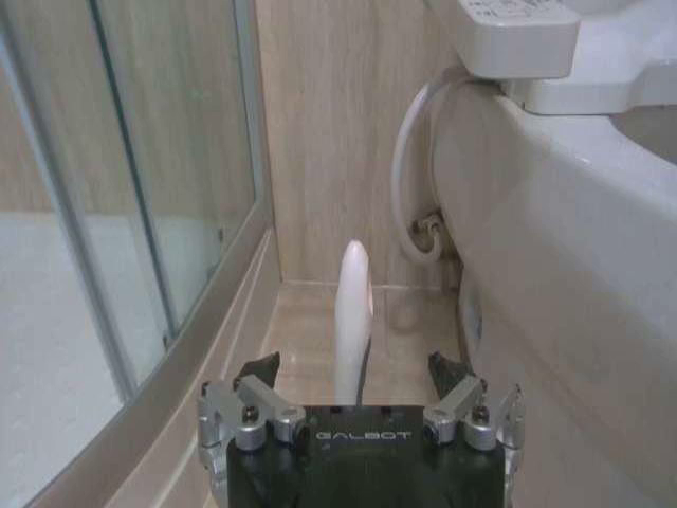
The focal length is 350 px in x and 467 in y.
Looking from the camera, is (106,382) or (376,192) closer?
(106,382)

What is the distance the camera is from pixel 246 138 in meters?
0.652

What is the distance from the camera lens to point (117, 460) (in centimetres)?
34.1

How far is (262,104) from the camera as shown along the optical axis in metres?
0.643

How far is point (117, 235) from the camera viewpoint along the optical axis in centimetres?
36.0

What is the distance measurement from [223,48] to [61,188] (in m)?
0.357

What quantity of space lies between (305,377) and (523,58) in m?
0.486

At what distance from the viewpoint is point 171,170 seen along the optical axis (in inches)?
18.82

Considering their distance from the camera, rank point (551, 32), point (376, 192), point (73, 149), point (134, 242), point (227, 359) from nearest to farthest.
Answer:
1. point (551, 32)
2. point (73, 149)
3. point (134, 242)
4. point (227, 359)
5. point (376, 192)

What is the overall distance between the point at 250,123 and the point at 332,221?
0.212 metres

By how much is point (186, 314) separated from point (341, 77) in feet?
1.297

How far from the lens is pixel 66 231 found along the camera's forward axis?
29.6 cm

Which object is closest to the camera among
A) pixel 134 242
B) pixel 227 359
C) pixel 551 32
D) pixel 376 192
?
pixel 551 32

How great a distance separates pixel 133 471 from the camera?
35.7 cm

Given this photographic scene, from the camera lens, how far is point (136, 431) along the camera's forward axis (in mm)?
366

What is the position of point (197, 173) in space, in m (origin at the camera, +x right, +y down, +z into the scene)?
(-0.226, -0.100, 0.546)

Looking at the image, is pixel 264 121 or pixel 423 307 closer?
pixel 264 121

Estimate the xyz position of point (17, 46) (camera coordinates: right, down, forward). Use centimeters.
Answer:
(-23.4, -11.5, 25.3)

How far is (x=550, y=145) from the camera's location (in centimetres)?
28.4

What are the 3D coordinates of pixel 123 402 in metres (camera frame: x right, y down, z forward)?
(-0.223, 0.112, 0.354)

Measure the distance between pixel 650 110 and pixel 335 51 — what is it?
0.443m

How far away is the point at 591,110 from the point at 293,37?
46.3cm

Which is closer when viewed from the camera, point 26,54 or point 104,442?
point 26,54
